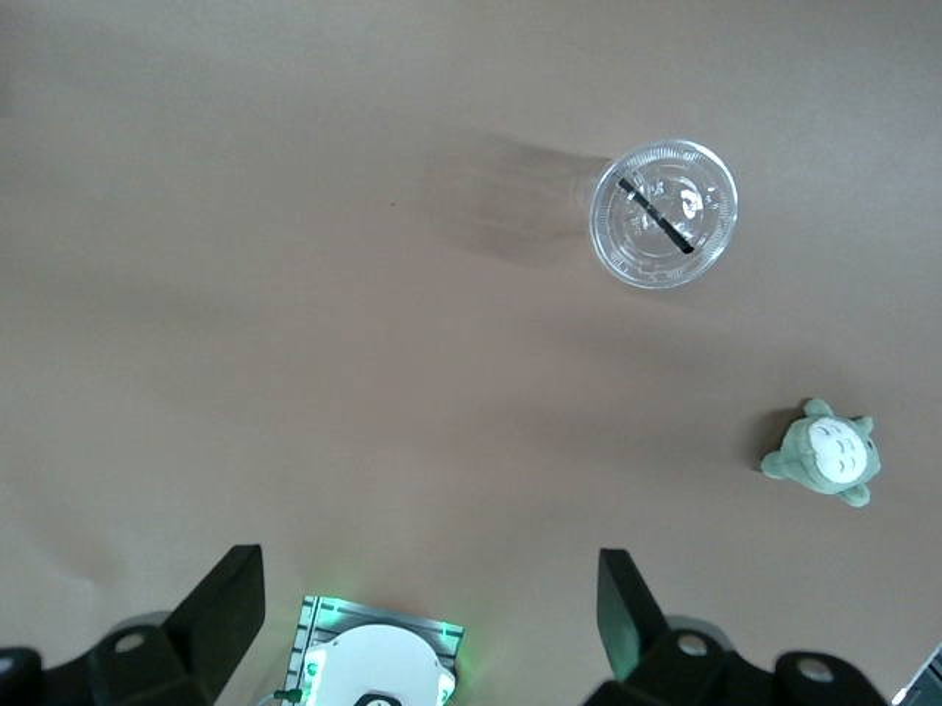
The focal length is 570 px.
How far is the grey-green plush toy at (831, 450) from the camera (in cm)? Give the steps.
Actual span ≈ 9.8 cm
Edges: (787, 435), (879, 468)
Span in pixels = √((879 − 787)² + (468 − 435)²) = 98 px
Depth = focal length × actual span / span in pixels = 570 × 9.8 / 98 = 57.0 cm
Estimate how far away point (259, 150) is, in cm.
49.2
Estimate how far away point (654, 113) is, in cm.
48.4
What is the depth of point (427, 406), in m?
0.582
